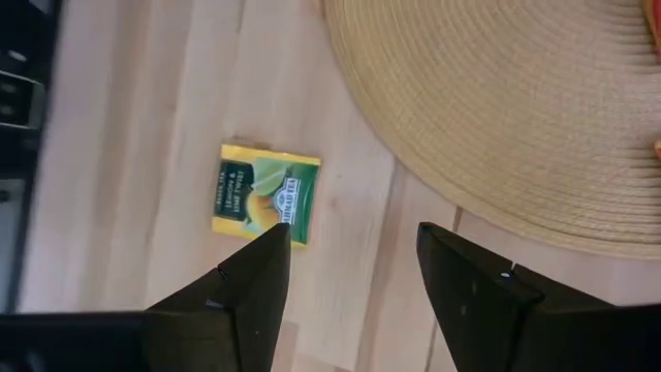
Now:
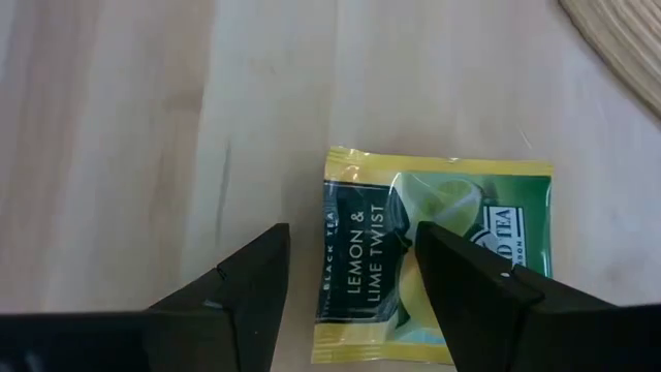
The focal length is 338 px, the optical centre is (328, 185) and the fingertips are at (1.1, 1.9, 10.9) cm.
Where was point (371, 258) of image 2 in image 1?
[235, 193]
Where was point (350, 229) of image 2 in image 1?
[229, 180]
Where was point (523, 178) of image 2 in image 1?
[306, 165]
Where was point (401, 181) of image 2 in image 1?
[254, 161]
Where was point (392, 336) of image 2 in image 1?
[245, 227]
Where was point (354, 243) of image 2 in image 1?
[230, 186]
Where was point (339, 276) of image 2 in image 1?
[222, 199]
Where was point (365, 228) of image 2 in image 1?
[235, 180]
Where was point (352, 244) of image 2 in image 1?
[229, 186]
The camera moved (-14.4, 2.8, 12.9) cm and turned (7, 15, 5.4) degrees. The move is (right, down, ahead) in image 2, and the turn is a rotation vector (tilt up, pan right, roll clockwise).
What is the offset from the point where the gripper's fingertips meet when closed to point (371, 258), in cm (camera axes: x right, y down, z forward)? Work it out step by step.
In image 1: (235, 193)
Lens distortion: small
With the camera's turn undone = (235, 193) rotated by (-7, -15, -5.4) degrees = (131, 253)
Parallax in x = 131 - 371 = -240 px
Pixels from centre = 131 - 328 = -197 px
Depth = (focal length * move right - pixels from centre * move ahead) / parallax = (338 * (-14.4) - (-197) * 12.9) / (-240) = (-4867.2 - (-2541.3)) / (-240) = -2325.9 / (-240) = 9.7 cm
Right of the camera = (x - centre x) * depth / focal length = (371 - 328) * 9.7 / 338 = 1.2 cm
Down from the camera = (y - centre y) * depth / focal length = (258 - 185) * 9.7 / 338 = 2.1 cm
Offset = (right, down, depth) - fingertips = (1.2, 2.1, 9.7) - (1.1, 1.9, 10.9) = (0.1, 0.2, -1.2) cm
Between the fingers? yes
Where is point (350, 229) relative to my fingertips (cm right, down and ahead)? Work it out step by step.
In image 1: (229, 180)
Lens distortion: small
With the camera's turn undone = (229, 180) rotated by (-7, -15, -5.4) degrees = (123, 239)
Parallax in x = 123 - 350 = -227 px
Pixels from centre = 123 - 328 = -205 px
Depth = (focal length * move right - pixels from centre * move ahead) / parallax = (338 * (-14.4) - (-205) * 12.9) / (-227) = (-4867.2 - (-2644.5)) / (-227) = -2222.7 / (-227) = 9.8 cm
Right of the camera = (x - centre x) * depth / focal length = (350 - 328) * 9.8 / 338 = 0.6 cm
Down from the camera = (y - centre y) * depth / focal length = (229 - 185) * 9.8 / 338 = 1.3 cm
Offset = (right, down, depth) - fingertips = (0.6, 1.3, 9.8) - (1.1, 1.9, 10.9) = (-0.5, -0.6, -1.1) cm
Between the fingers? yes
